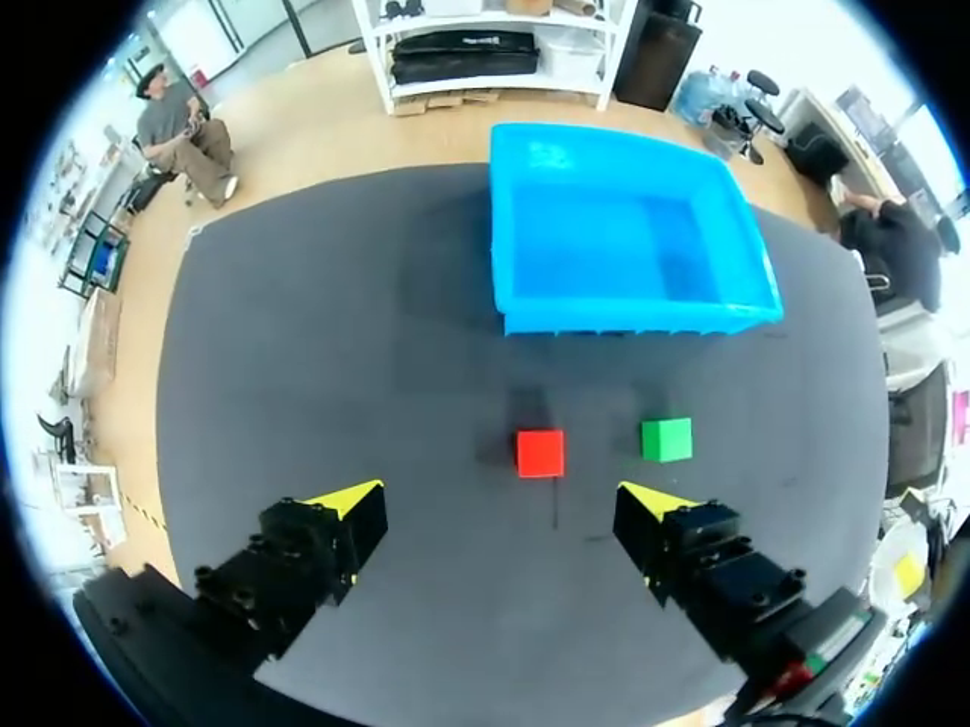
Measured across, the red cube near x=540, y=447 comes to 0.03 m.
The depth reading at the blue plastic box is 0.26 m.
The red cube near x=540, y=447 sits 0.20 m from the camera.
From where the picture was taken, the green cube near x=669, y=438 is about 0.20 m away.
